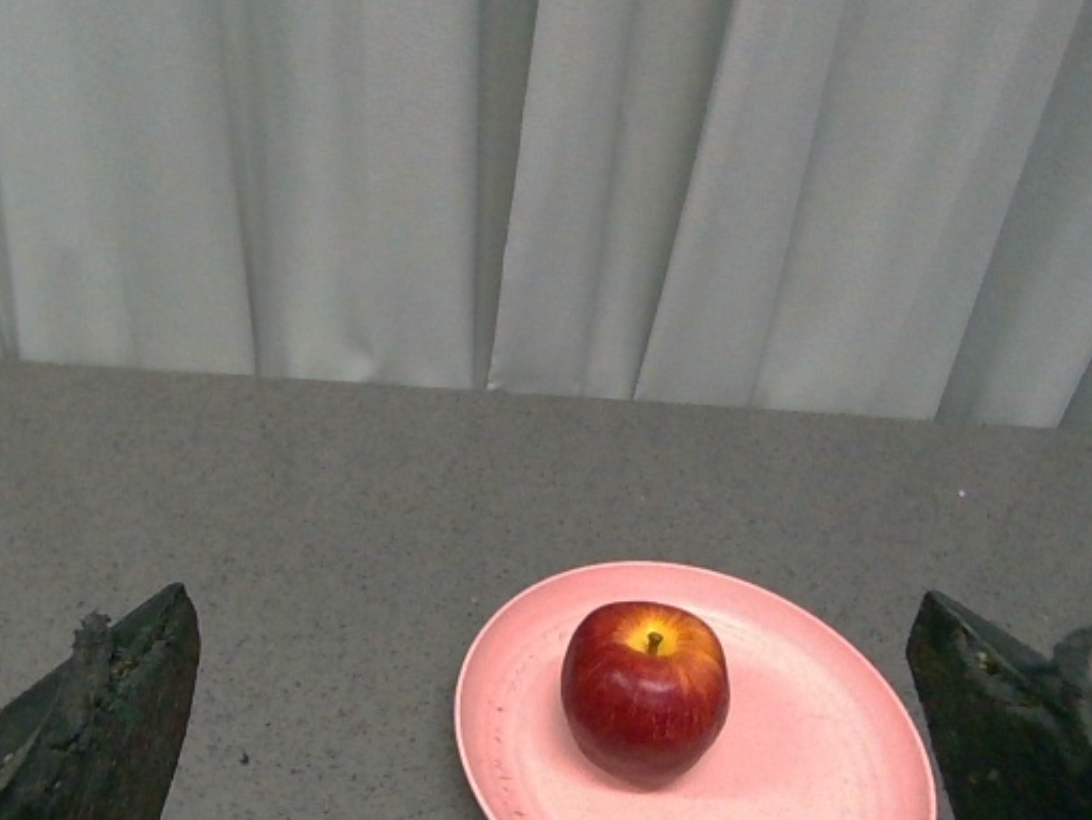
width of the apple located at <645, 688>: 0.075 metres
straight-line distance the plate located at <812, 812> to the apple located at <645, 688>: 0.110 metres
